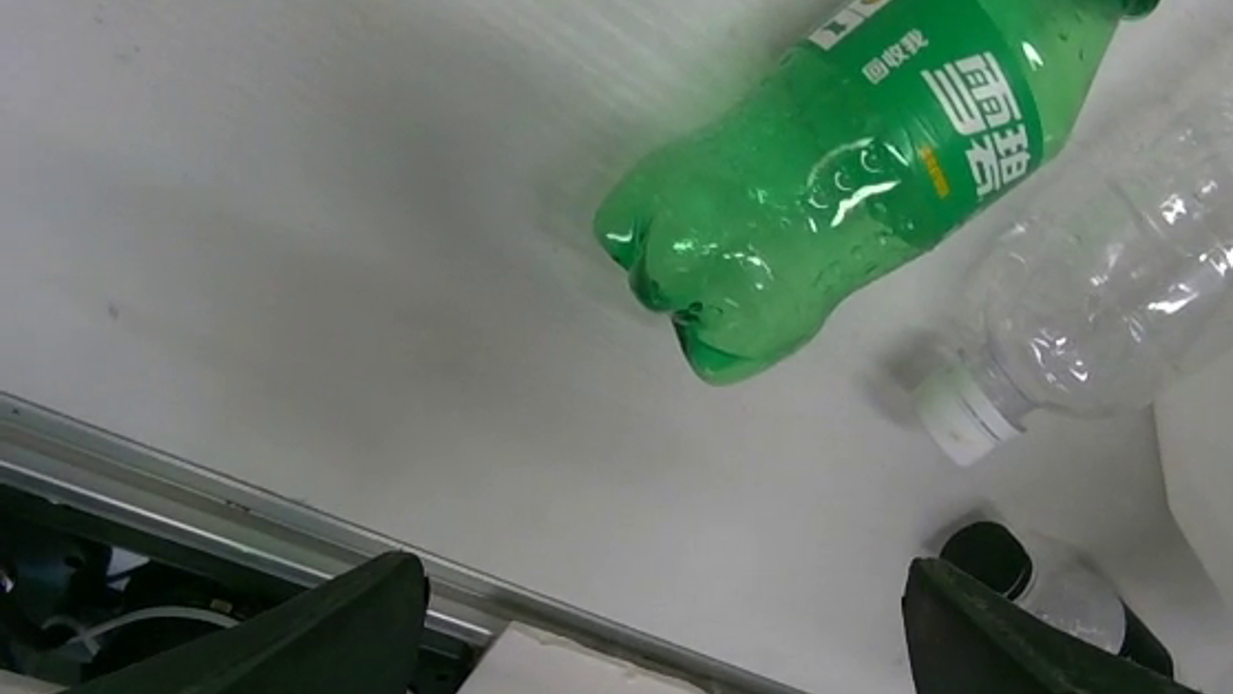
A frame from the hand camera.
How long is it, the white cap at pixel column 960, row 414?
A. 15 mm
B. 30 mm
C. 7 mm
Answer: B
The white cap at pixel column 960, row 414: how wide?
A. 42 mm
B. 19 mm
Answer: B
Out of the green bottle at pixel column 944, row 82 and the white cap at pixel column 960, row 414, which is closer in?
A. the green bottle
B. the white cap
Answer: A
